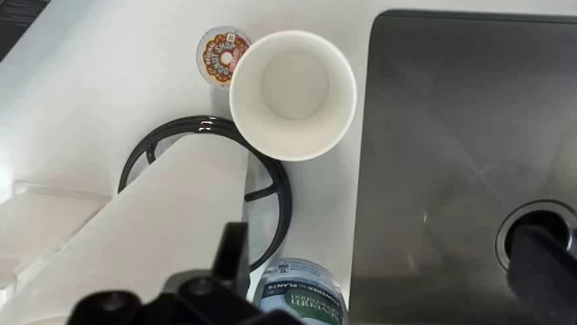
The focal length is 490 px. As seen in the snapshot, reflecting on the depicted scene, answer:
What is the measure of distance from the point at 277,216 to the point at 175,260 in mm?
274

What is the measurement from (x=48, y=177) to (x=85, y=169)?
39 mm

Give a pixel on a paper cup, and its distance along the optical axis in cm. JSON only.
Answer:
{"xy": [293, 96], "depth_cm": 45.2}

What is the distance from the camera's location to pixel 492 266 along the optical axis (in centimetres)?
69.8

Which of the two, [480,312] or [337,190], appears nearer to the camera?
[337,190]

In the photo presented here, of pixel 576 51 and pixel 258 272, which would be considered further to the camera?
pixel 576 51

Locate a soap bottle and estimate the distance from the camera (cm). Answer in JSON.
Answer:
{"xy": [304, 303], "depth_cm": 40.0}

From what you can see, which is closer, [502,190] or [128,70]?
[128,70]

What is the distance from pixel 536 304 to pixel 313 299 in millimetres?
281

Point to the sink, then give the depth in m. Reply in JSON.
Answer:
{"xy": [456, 116], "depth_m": 0.636}

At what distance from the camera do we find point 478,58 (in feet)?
2.015

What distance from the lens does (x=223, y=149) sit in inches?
16.37

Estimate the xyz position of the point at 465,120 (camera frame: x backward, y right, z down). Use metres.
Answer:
(-0.637, 0.229, -0.054)

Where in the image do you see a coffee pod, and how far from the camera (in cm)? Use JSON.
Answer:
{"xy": [221, 56], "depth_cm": 40.7}

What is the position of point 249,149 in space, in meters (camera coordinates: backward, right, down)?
(-0.455, -0.037, -0.012)

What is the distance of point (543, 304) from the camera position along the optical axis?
0.455ft

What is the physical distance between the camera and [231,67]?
409 mm

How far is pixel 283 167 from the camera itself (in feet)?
1.525

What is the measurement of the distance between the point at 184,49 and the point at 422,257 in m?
0.448

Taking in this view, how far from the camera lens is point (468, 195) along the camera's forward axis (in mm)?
670

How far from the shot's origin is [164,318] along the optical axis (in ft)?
0.360
